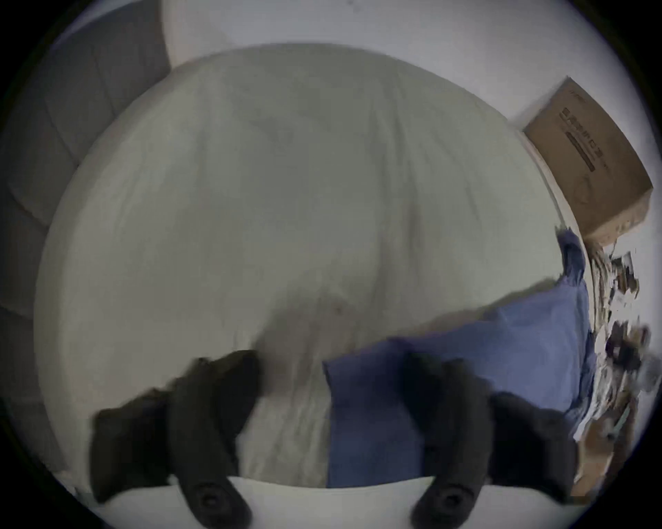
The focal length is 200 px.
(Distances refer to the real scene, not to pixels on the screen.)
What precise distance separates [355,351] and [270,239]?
0.086 metres

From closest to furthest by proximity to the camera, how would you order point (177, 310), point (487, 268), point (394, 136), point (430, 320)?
1. point (177, 310)
2. point (430, 320)
3. point (487, 268)
4. point (394, 136)

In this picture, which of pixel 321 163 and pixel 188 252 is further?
pixel 321 163

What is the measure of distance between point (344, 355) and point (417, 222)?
0.109 metres

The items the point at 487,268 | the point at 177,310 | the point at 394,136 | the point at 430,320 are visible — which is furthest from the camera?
the point at 394,136

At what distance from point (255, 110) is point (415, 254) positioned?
220 millimetres

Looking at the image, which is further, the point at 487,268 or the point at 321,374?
the point at 487,268

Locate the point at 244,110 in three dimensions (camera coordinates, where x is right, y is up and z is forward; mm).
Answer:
(-96, 172, 159)

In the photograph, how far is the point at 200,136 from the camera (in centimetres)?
14.2

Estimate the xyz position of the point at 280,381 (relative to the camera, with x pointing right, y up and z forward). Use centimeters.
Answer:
(-2.9, -6.7, 9.8)

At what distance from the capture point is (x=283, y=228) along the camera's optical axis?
0.123 meters

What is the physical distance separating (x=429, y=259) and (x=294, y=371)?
0.117 m

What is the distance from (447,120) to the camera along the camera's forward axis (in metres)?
0.217

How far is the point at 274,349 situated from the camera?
0.102m

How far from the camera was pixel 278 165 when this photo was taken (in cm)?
13.8

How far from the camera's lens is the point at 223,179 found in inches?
5.07

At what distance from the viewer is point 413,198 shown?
14.7 cm

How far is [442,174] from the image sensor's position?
0.165 meters

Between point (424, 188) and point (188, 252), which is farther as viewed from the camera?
point (424, 188)

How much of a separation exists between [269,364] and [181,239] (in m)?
0.103

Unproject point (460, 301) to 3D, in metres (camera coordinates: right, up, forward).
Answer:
(0.098, -0.028, 0.126)

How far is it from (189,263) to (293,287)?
73 millimetres

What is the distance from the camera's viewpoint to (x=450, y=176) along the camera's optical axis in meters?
0.167
